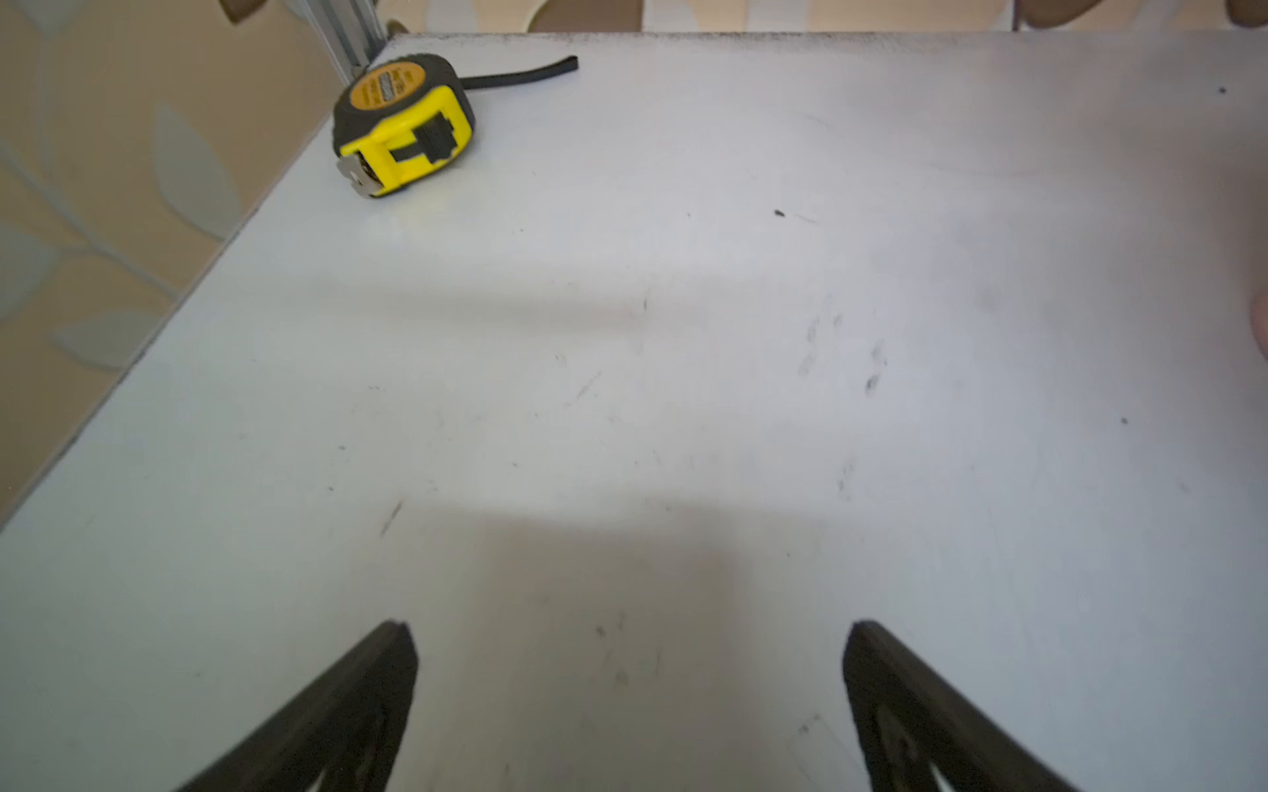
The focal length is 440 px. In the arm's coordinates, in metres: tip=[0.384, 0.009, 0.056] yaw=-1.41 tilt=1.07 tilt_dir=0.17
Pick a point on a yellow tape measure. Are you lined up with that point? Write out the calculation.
Yellow tape measure: pixel (401, 123)
Spot straight below the gripper: (635, 664)
Error right in the picture: about -0.113 m
Error up in the picture: about 0.217 m
Picture right, in the arm's axes = (cos(yaw), sin(yaw)) = (cos(-1.41), sin(-1.41)) = (0.160, -0.987)
Picture up, in the arm's axes = (-sin(yaw), cos(yaw)) = (0.987, 0.160)
Move = error right * picture right + error up * picture up = -0.113 * (0.160, -0.987) + 0.217 * (0.987, 0.160) = (0.196, 0.146) m
Goal = tip + move = (0.384, 0.009) + (0.196, 0.146) = (0.580, 0.155) m
Distance to move = sqrt(0.196^2 + 0.146^2) = 0.244 m
Lined up (within 0.02 m)? 0.244 >= 0.02, so no
